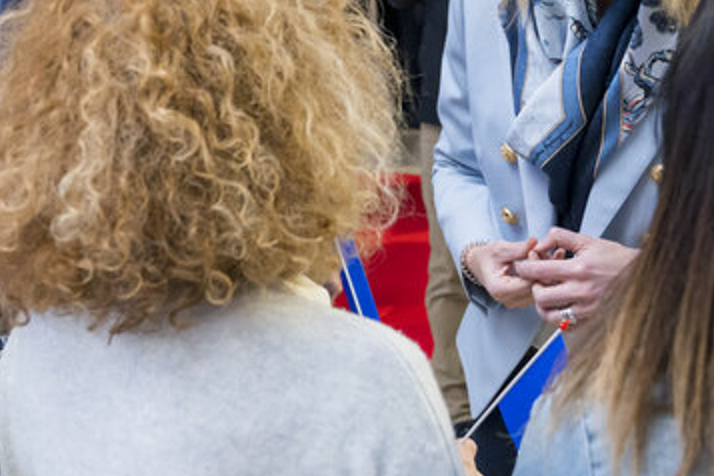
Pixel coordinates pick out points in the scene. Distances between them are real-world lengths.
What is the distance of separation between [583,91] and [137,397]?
0.92 metres

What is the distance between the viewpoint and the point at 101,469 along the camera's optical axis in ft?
3.45

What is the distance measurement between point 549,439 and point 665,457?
11cm

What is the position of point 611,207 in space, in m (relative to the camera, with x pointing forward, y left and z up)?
(1.77, -0.35, 0.04)

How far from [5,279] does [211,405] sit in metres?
0.21

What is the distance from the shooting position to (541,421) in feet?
3.43

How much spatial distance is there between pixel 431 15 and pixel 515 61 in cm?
190

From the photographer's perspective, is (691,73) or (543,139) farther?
(543,139)

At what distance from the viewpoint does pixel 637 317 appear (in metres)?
0.96

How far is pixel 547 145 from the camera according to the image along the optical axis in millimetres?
1794

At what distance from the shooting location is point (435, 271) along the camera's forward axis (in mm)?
3371

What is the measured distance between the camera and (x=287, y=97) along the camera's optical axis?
1.04 meters

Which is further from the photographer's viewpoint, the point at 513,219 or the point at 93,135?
the point at 513,219

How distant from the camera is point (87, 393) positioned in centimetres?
107

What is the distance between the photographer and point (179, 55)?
999mm

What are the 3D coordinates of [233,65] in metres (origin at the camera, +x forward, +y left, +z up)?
(1.01, 0.10, 0.14)

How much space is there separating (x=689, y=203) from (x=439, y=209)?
44.3 inches

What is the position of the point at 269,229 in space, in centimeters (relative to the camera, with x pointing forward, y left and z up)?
(102, 7, 1)

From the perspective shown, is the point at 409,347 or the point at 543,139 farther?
the point at 543,139

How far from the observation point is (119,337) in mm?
1061

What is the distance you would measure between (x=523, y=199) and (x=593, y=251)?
319mm
